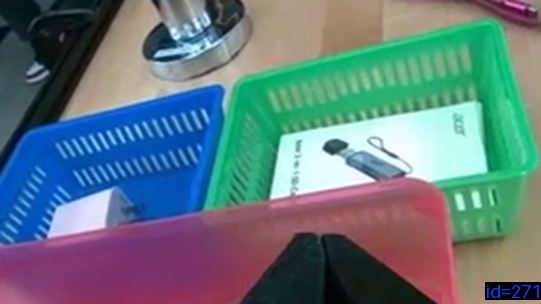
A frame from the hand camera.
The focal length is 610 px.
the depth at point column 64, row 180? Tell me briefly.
It's about 42.1 centimetres away.
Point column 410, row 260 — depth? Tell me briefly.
Around 27.3 centimetres.
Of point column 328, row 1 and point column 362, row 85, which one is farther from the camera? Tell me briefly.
That's point column 328, row 1.
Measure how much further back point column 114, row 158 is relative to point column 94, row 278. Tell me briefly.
by 9.2 centimetres
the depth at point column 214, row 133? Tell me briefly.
Roughly 33.6 centimetres from the viewpoint.
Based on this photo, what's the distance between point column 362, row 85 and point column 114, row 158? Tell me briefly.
The distance is about 17.4 centimetres.
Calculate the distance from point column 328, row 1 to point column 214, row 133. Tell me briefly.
My estimate is 22.3 centimetres.
